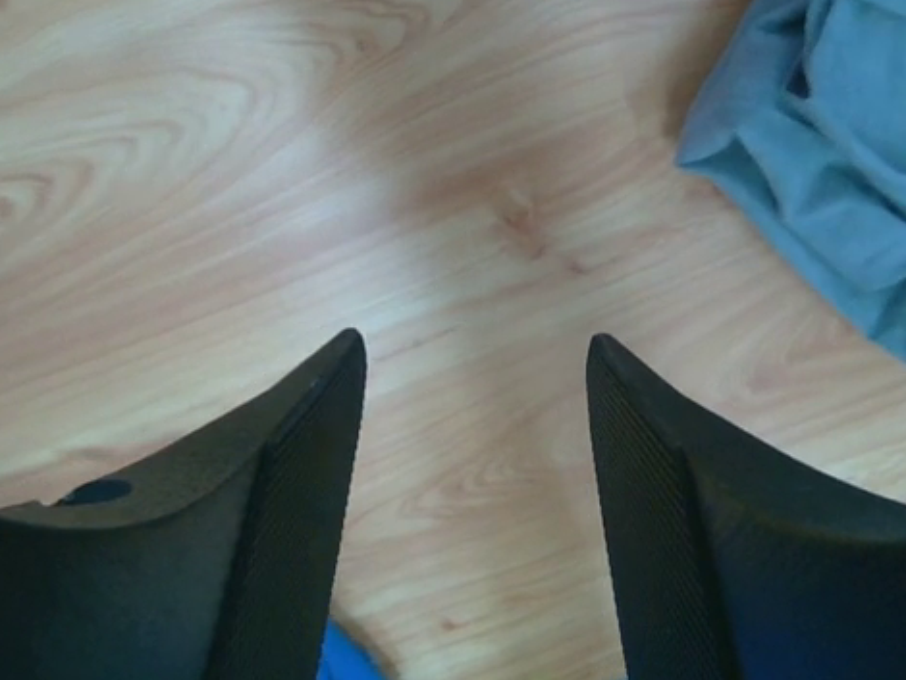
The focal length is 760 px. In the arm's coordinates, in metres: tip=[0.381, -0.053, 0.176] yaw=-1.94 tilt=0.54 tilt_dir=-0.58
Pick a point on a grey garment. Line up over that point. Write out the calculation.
Grey garment: at (887, 116)
Going straight down, the gripper lands at: (425, 159)
Gap right in the image ≈ 0.174 m
Gap up in the image ≈ 0.020 m
Image right, in the arm's axes = (cos(yaw), sin(yaw)) = (cos(-1.94), sin(-1.94)) = (-0.361, -0.933)
Image up, in the arm's axes = (-sin(yaw), cos(yaw)) = (0.933, -0.361)
Move = gap right · image right + gap up · image up = 0.174 · (-0.361, -0.933) + 0.020 · (0.933, -0.361) = (-0.044, -0.170) m
Target = tip + move = (0.381, -0.053) + (-0.044, -0.170) = (0.337, -0.223) m
Distance to move = √((-0.044)² + (-0.170)²) = 0.176 m
Already lined up (within 0.02 m)? 0.176 ≥ 0.02, so no
